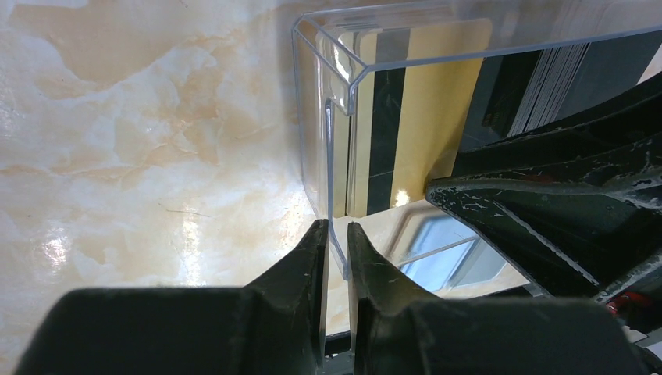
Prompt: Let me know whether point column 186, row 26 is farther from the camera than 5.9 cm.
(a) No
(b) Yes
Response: (b) Yes

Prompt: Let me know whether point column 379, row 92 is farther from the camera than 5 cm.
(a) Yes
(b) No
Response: (a) Yes

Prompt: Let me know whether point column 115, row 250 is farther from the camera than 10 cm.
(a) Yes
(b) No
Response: (a) Yes

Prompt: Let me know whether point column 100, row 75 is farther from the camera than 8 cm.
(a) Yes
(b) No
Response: (a) Yes

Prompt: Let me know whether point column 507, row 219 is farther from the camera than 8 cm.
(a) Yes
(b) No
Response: (a) Yes

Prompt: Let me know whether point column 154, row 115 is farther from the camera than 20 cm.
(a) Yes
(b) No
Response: (b) No

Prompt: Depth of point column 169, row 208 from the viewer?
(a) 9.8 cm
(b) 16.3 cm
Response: (b) 16.3 cm

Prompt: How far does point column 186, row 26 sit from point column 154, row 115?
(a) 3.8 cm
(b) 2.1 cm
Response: (a) 3.8 cm

